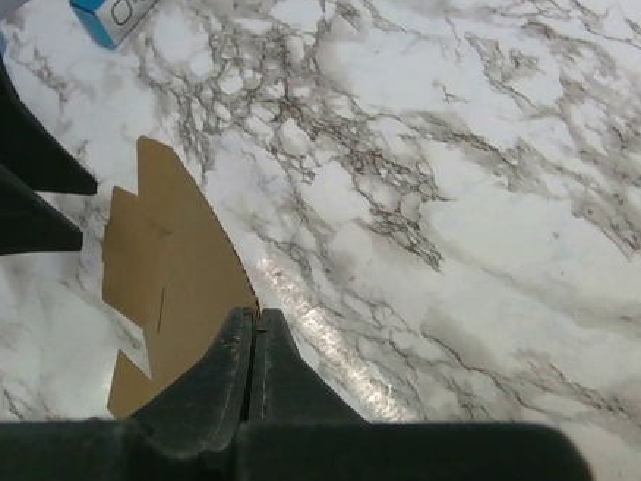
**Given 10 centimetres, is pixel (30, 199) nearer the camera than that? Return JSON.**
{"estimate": false}

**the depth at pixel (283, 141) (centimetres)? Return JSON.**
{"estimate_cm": 48.0}

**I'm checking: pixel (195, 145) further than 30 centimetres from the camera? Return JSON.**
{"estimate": true}

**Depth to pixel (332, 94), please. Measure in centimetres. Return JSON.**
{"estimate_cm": 49.3}

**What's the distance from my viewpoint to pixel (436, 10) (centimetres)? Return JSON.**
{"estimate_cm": 51.6}

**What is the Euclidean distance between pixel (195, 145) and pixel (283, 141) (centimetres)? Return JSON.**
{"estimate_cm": 7.9}

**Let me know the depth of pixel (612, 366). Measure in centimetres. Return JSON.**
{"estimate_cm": 35.7}

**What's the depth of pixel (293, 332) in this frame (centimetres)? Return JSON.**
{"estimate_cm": 40.2}

